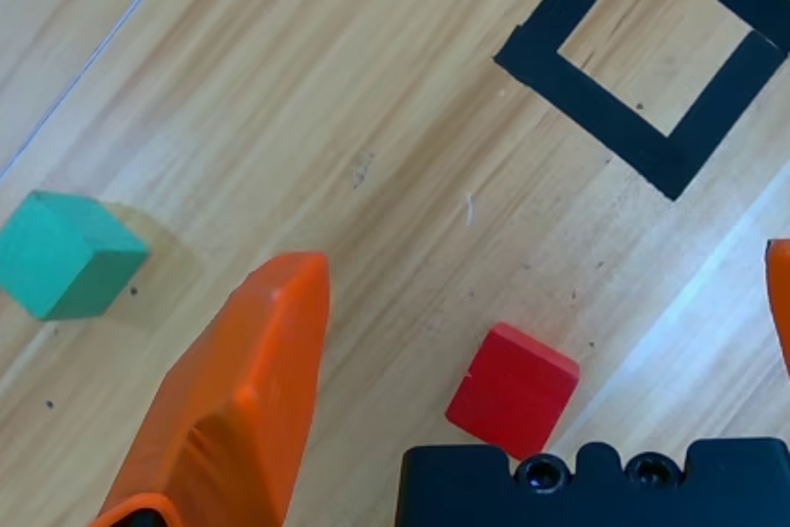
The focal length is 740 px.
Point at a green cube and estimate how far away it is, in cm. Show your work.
Position in the image: (63, 255)
Edge pixels: (14, 214), (112, 299)
Size in pixels = √((112 - 14)² + (299 - 214)²) = 130 px
Physical size ≈ 5.4 cm
Depth = focal length × physical size / size in pixels = 740 × 5.4 / 130 = 30.7 cm
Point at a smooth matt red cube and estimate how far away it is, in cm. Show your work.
Position in the image: (518, 384)
Edge pixels: (468, 368), (560, 416)
Size in pixels = √((560 - 468)² + (416 - 368)²) = 104 px
Physical size ≈ 4.0 cm
Depth = focal length × physical size / size in pixels = 740 × 4.0 / 104 = 28.5 cm
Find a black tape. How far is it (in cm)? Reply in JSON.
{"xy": [668, 160], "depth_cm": 32.6}
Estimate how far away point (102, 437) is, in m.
0.343
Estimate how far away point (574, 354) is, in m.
0.326
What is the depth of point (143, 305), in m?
0.345
